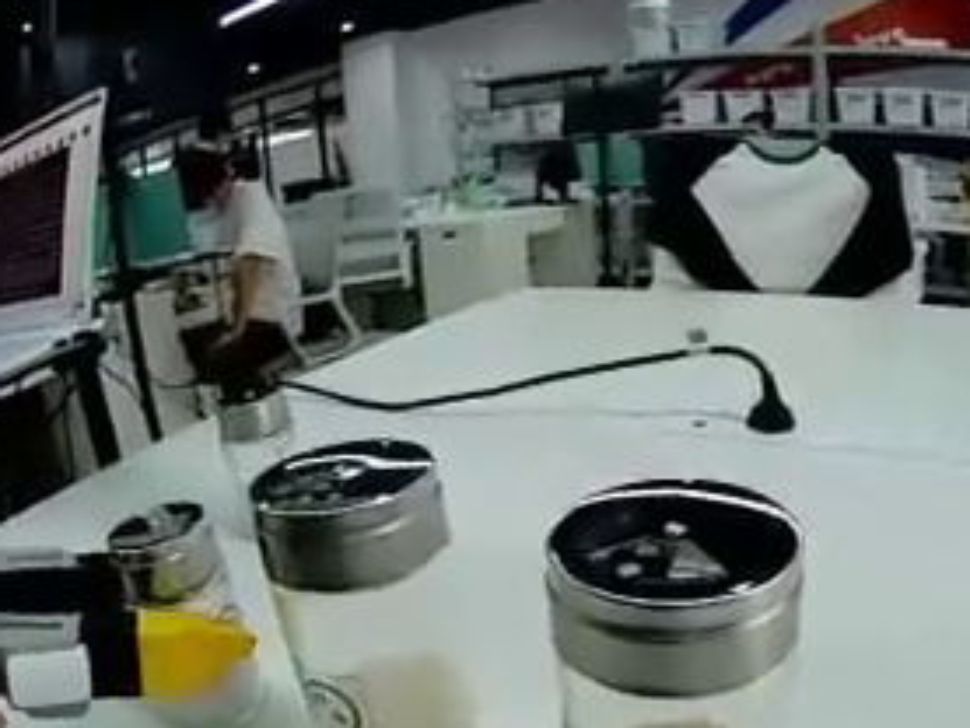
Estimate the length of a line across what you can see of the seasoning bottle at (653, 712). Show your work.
True size ≈ 4.7 cm
Edges: (565, 712), (786, 712)
Apparent size = 786 − 565 = 221 px
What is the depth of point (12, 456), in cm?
181.1
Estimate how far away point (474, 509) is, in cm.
44.5
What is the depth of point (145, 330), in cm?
192.3
